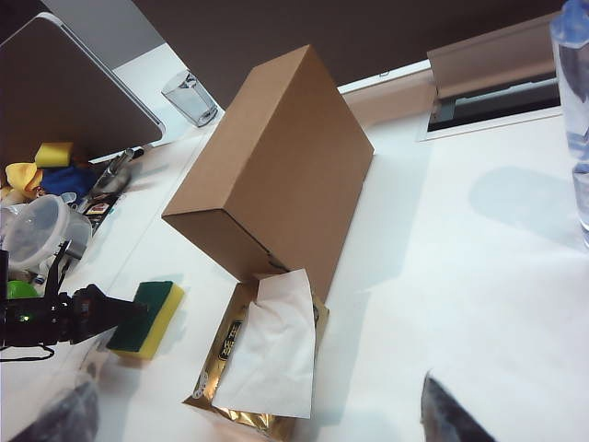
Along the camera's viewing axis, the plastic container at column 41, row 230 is 0.909 m out.
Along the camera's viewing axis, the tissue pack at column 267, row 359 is 0.379 m out.
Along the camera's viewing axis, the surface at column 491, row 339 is 0.347 m out.
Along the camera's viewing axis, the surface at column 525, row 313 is 0.346 m out.
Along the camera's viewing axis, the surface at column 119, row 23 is 1.960 m out.
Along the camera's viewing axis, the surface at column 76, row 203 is 0.980 m out.
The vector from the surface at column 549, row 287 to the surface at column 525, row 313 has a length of 0.030 m.
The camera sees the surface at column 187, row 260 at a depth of 0.655 m.
